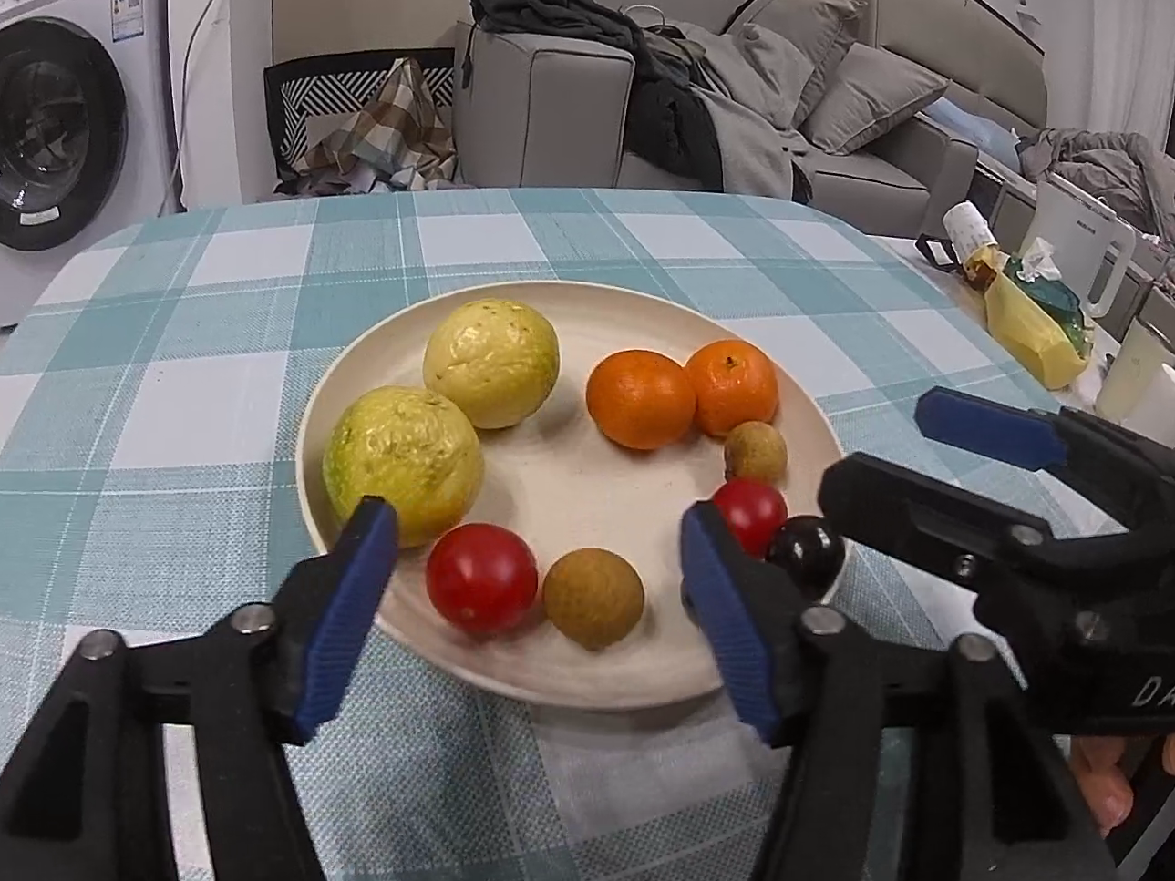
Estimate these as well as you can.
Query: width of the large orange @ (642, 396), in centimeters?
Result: ~3.9 centimeters
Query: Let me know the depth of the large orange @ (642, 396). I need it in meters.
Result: ~0.198 meters
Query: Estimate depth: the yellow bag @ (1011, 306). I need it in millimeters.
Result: ~467 millimeters
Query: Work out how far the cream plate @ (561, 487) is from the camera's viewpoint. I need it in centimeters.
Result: ~19.5 centimeters
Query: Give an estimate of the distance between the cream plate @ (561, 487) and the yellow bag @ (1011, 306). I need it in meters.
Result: ~0.610 meters
